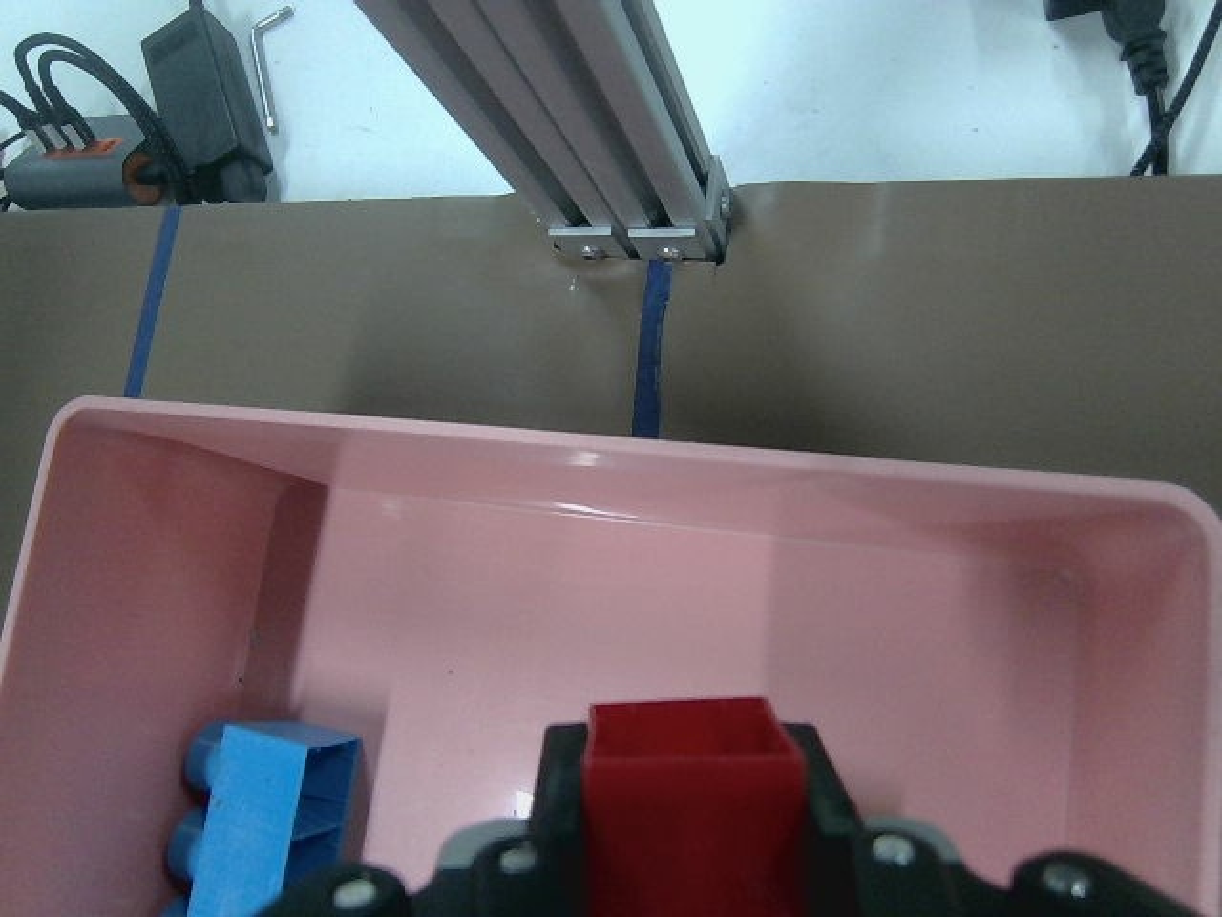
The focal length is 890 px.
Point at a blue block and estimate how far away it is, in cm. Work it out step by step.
Pixel: (277, 778)
Edge pixels: (207, 812), (340, 838)
Size in the image = √((340 − 207)² + (838 − 812)²) = 136 px
True size ≈ 4.8 cm
Depth = focal length × true size ÷ size in the image = 890 × 4.8 ÷ 136 = 31.4 cm
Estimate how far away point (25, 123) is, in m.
0.518
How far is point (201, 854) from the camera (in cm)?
31.4
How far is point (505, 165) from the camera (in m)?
0.286
